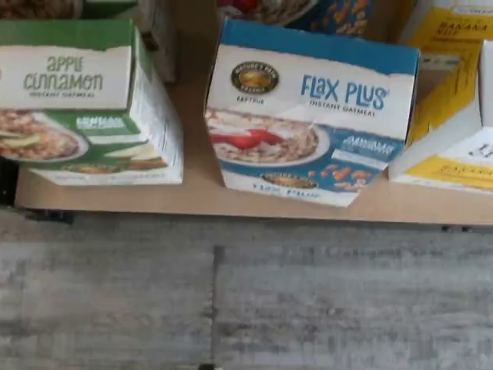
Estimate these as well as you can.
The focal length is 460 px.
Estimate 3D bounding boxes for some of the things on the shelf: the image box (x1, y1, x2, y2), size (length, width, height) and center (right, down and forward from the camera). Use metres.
blue oatmeal box: [205, 19, 419, 207]; [0.121, 0.080, 0.207]; [0.041, -0.038, 0.380] m

